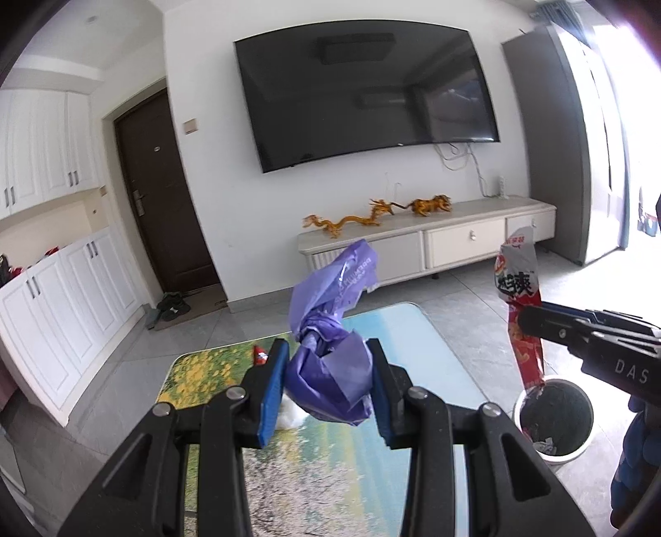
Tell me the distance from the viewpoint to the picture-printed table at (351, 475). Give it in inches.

Approx. 9.3in.

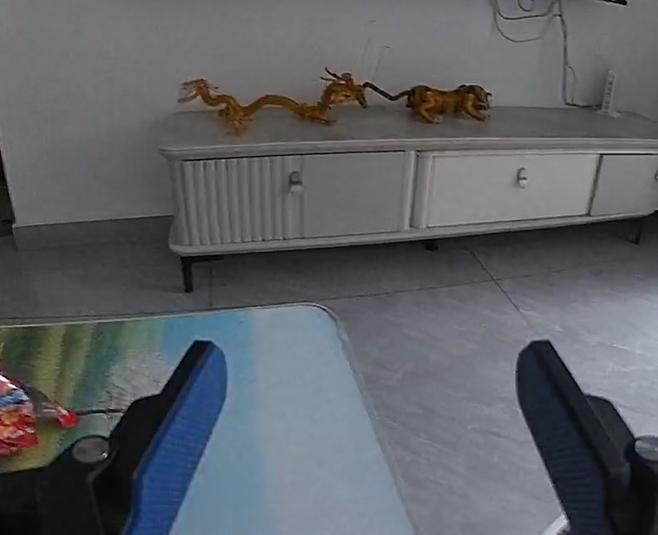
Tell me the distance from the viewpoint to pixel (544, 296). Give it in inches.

Approx. 53.3in.

